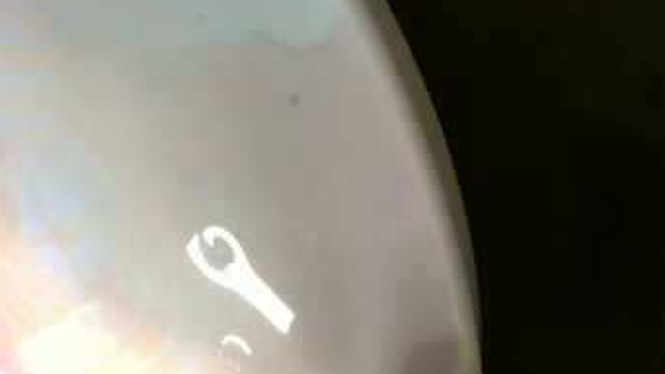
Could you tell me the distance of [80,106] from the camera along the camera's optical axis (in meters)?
0.118

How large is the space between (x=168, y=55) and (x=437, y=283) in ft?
0.179

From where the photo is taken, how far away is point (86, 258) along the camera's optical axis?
136 millimetres

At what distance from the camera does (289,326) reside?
0.360 feet

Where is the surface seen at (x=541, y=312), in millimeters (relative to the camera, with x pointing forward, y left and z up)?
(85, -29, -18)

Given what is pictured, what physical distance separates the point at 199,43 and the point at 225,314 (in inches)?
1.90

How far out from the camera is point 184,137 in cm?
10.8

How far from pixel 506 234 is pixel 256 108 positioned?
0.136 feet

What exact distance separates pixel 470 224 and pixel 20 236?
104 mm

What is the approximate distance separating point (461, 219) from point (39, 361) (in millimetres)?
121

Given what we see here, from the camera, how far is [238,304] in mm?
115

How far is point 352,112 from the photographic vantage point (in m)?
0.088

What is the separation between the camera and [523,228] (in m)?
0.083

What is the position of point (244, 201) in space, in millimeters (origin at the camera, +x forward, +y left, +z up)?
(105, 14, -2)

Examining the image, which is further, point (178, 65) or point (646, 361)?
point (178, 65)

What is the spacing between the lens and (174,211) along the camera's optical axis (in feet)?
0.378

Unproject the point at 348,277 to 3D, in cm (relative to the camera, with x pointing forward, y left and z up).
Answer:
(9.8, -0.3, -1.4)

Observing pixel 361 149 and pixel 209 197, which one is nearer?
pixel 361 149

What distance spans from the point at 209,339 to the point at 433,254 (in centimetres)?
5.5

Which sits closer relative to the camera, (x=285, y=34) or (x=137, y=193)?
(x=285, y=34)

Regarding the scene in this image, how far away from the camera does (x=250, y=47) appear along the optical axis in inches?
3.72
